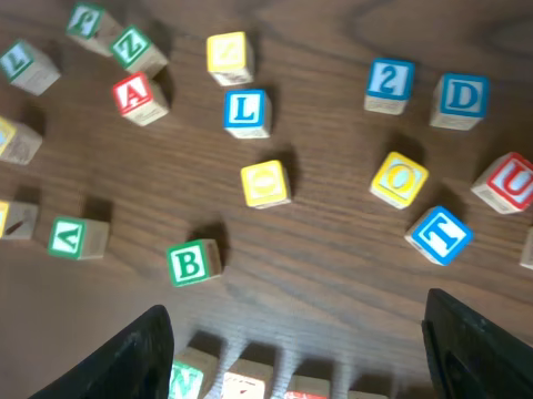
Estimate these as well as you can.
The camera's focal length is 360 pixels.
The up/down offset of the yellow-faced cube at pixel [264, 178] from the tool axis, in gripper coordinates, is 3 centimetres down.
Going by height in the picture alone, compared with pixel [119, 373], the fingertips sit higher.
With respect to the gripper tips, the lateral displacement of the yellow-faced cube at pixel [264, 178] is 2 centimetres left.
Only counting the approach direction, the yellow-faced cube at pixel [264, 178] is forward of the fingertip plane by 18 centimetres.
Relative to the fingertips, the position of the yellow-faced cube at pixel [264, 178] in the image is higher.
